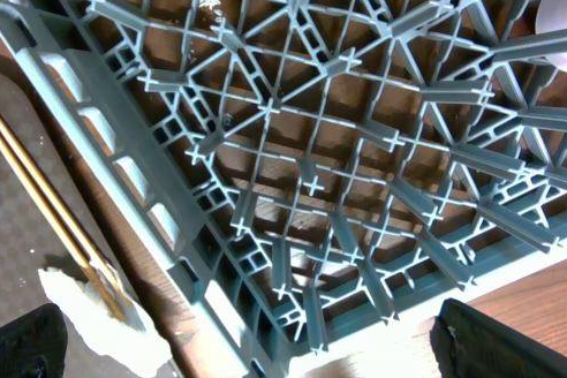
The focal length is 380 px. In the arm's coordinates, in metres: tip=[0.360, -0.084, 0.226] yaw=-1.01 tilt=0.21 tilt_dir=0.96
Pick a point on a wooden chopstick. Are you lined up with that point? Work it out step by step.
Wooden chopstick: pixel (12, 159)
Where the gripper would land: (267, 174)
Offset right in the image ≈ -0.229 m
Offset up in the image ≈ 0.011 m
Image right, in the arm's axes = (cos(yaw), sin(yaw)) = (cos(-1.01), sin(-1.01)) = (0.532, -0.847)
Image up, in the arm's axes = (-sin(yaw), cos(yaw)) = (0.847, 0.532)
Move = offset right · image right + offset up · image up = -0.229 · (0.532, -0.847) + 0.011 · (0.847, 0.532) = (-0.113, 0.200) m
Goal = tip + move = (0.360, -0.084) + (-0.113, 0.200) = (0.247, 0.116) m
Length of the move = √((-0.113)² + 0.200²) = 0.230 m
Lined up (within 0.02 m)? 0.230 ≥ 0.02, so no
